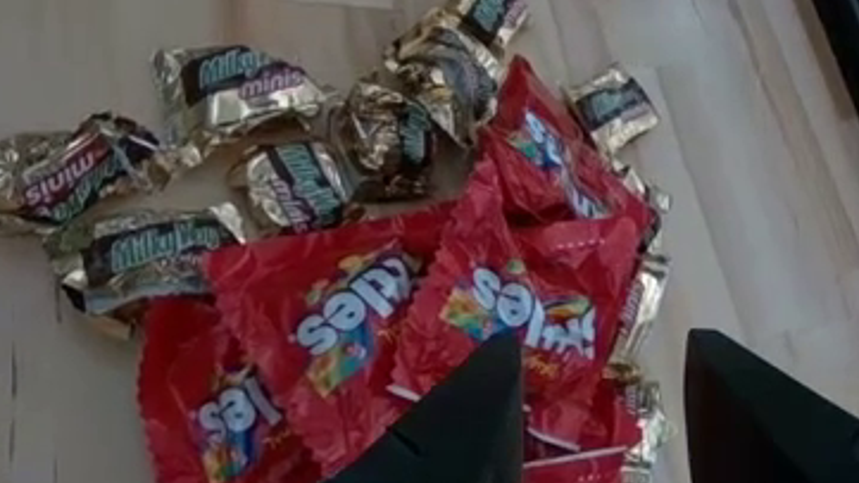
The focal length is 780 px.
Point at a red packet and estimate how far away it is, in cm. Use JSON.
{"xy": [234, 469], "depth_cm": 18.9}
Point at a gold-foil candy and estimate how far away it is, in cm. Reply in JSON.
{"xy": [286, 177], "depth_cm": 22.8}
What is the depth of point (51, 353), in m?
0.194
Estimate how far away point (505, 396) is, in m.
0.083
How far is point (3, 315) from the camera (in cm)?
19.3
